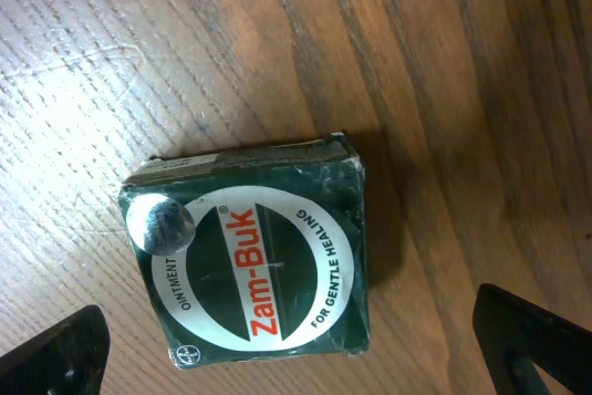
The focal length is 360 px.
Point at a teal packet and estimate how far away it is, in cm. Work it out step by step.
Pixel: (246, 219)
Edge pixels: (137, 262), (364, 242)
Span in pixels = √((364 - 137)² + (262 - 242)²) = 228 px
True span ≈ 6.1 cm
Depth = focal length × true span / span in pixels = 360 × 6.1 / 228 = 9.6 cm
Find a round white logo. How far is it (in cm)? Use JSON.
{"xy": [234, 200], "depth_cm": 9.0}
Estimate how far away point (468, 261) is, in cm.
12.8
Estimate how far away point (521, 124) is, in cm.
10.8
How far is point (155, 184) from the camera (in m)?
0.090
